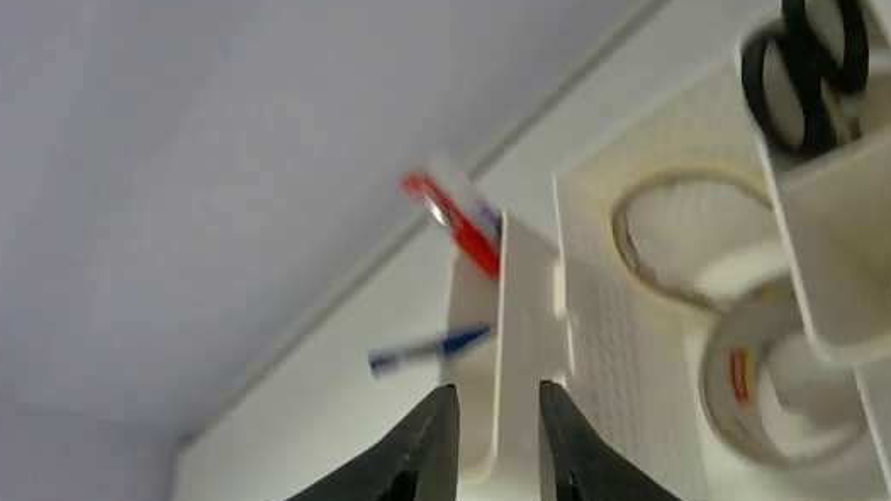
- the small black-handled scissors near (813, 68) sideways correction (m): right: 0.091
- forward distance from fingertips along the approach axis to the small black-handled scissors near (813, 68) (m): 0.097
